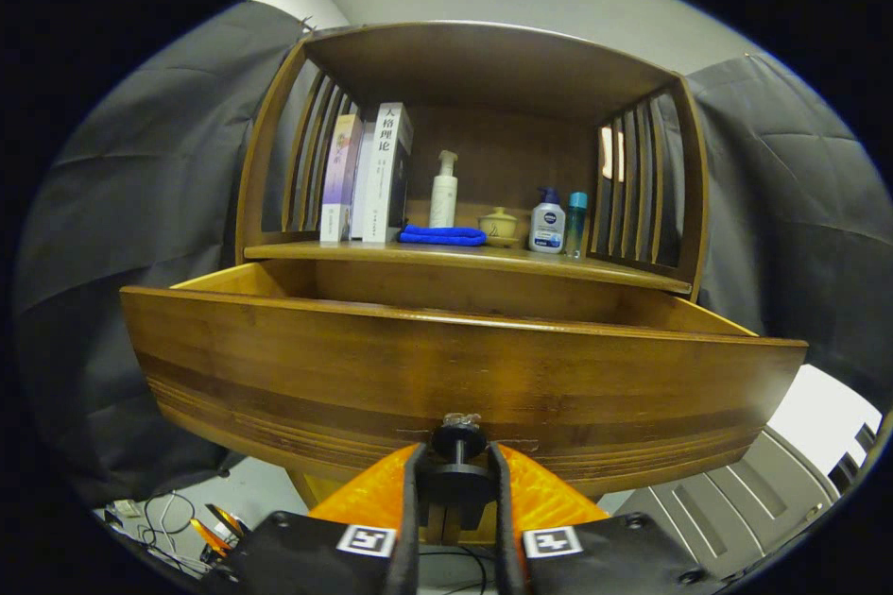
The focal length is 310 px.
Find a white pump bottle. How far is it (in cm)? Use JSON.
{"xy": [444, 194], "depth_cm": 47.9}
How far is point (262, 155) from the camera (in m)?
0.24
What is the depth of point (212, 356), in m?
0.15
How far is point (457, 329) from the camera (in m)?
0.14
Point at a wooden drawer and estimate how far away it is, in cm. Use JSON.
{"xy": [459, 370], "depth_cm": 14.5}
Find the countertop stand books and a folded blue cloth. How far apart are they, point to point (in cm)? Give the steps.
Countertop stand books: at (377, 178), depth ≈ 38.1 cm
Folded blue cloth: at (441, 235), depth ≈ 44.8 cm
Difference across the image ≈ 12.2 cm
Depth difference = 44.8 − 38.1 = 6.7 cm
Distance = √(difference across the image² + depth difference²) = √(12.2² + 6.7²) = 13.9 cm
